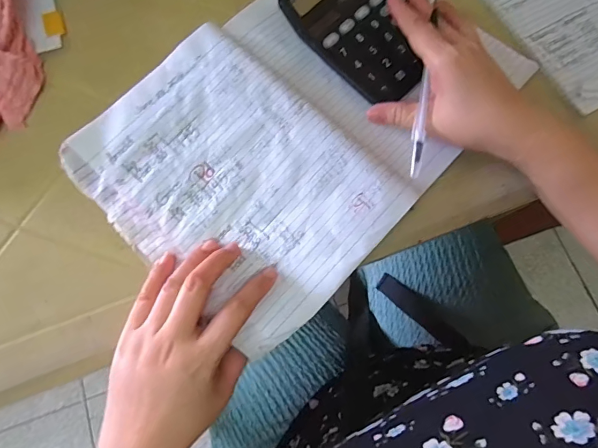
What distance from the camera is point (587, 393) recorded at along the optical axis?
22.5cm

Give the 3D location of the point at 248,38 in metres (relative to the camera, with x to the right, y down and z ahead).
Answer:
(-0.048, -0.178, 0.400)

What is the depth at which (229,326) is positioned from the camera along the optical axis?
30.4cm

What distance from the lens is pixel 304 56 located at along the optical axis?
394mm

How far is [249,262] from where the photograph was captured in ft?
1.14

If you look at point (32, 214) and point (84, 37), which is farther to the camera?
point (84, 37)

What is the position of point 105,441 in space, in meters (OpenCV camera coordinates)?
(-0.132, 0.149, 0.303)

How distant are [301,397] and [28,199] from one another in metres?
0.32

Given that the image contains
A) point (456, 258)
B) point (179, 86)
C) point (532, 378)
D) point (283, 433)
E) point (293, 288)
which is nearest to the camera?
point (532, 378)

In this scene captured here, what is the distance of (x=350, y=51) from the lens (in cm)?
38.1

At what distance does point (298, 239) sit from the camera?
0.35 metres

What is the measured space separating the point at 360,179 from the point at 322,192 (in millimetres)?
34

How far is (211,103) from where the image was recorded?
0.37 m

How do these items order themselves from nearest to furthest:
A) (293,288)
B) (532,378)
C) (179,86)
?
1. (532,378)
2. (293,288)
3. (179,86)

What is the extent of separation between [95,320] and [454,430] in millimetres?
267

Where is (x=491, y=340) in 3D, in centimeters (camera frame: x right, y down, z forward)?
(21.5, 13.0, 48.1)

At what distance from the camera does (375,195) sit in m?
0.35

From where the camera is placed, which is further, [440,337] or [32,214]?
[440,337]

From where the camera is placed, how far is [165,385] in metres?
0.30

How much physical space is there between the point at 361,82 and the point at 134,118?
203 mm

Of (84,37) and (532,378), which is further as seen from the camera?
(84,37)

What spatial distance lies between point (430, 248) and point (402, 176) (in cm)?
20.9

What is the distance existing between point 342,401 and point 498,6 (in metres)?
0.42
